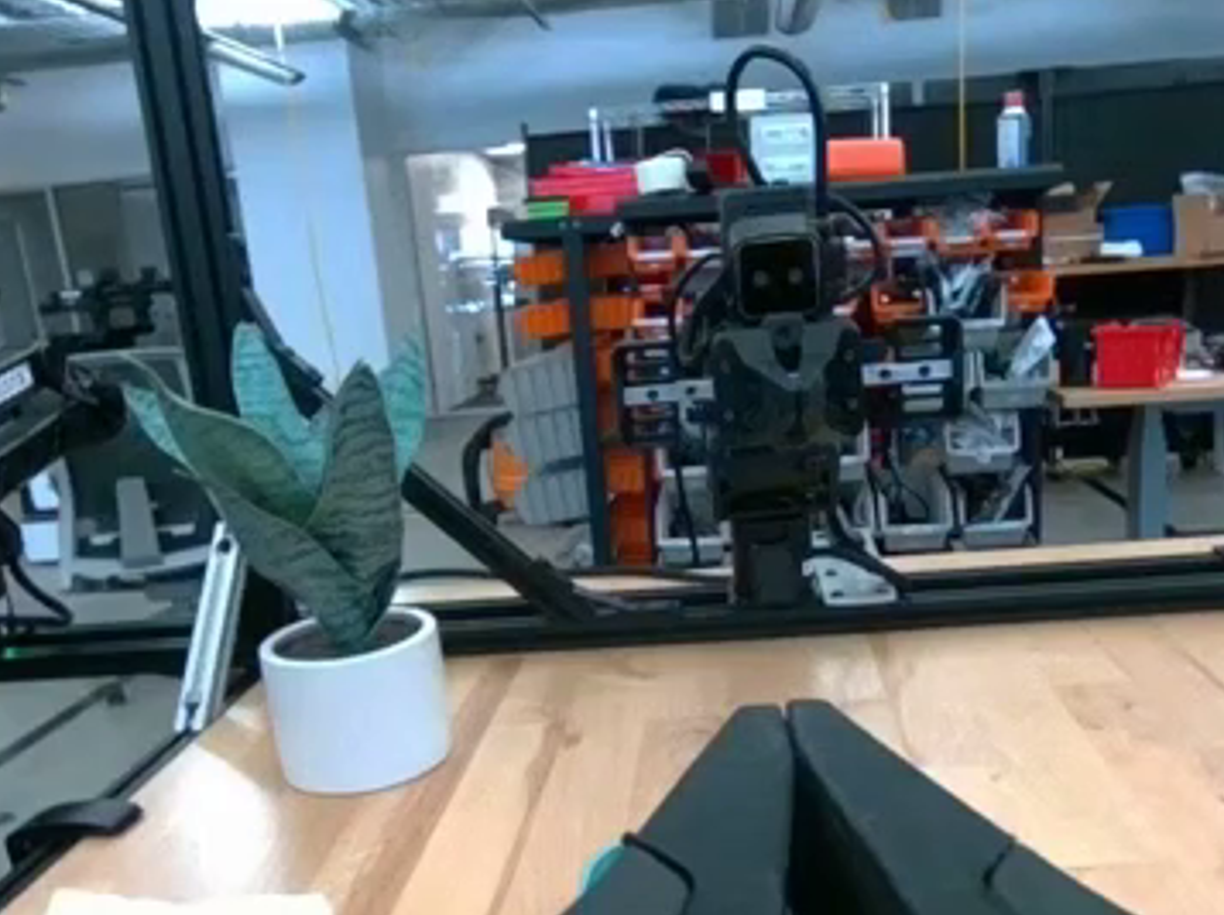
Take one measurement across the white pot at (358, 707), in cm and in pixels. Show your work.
Actual span ≈ 8.7 cm
Edge pixels: (272, 716), (442, 690)
Apparent span = √((442 - 272)² + (716 - 690)²) = 172 px
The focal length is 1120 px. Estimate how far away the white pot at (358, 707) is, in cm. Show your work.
Depth = focal length × actual span / apparent span = 1120 × 8.7 / 172 = 56.7 cm
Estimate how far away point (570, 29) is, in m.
4.89
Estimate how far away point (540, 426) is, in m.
2.87
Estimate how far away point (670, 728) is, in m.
0.63
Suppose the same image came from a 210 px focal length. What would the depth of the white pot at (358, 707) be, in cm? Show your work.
Depth = focal length × actual span / apparent span = 210 × 8.7 / 172 = 10.6 cm
